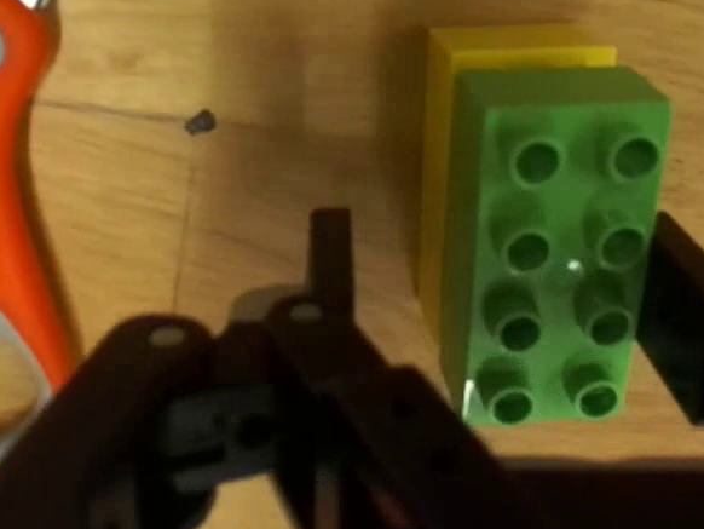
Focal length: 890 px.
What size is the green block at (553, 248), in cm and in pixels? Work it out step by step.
Actual size: about 6.5 cm
Endpoints: (543, 420), (564, 69)
Size in the image = sqrt((564 - 543)^2 + (420 - 69)^2) = 352 px
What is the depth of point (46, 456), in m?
0.09
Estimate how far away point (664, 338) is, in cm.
14.8
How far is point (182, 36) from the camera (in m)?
0.17
